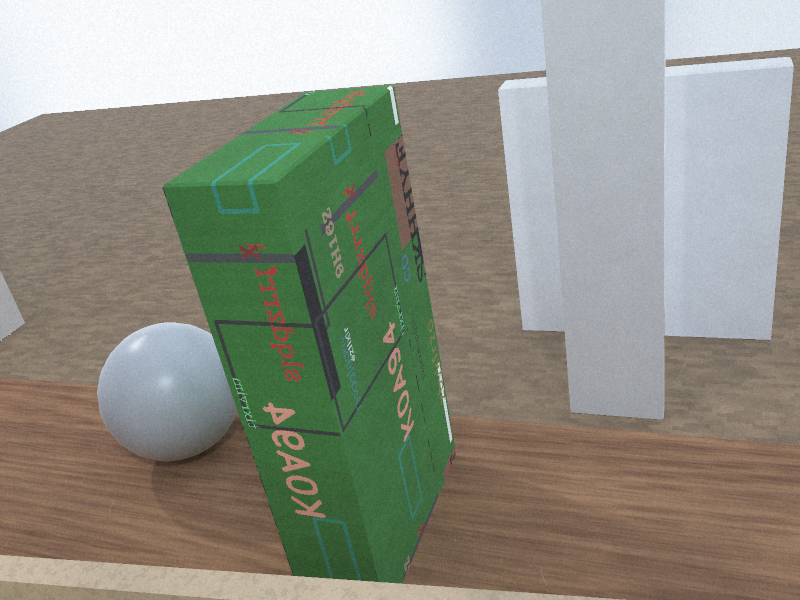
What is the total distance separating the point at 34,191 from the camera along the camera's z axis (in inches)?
156.98

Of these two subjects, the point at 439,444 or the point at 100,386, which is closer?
the point at 439,444

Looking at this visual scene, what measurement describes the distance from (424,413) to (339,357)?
83 mm

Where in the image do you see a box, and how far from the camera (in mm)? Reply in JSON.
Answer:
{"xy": [325, 326], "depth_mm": 219}

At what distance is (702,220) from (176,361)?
1580 mm

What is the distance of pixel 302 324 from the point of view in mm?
212

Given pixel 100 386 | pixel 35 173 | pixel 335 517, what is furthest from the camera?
pixel 35 173

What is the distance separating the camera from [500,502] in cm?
31.2

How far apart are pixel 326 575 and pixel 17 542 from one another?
16.2cm

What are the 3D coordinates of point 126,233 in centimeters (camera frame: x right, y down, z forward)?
(-115.8, -28.2, 318.4)

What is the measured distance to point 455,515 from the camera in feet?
1.015

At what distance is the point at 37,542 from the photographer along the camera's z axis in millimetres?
337

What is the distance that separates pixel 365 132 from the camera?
24.1 centimetres

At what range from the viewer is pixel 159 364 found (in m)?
0.337

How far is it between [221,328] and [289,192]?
0.168 feet

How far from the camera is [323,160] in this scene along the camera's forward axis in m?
0.215

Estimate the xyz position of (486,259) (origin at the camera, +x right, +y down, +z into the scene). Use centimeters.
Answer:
(27.7, -13.0, 241.2)

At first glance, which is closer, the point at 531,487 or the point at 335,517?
the point at 335,517
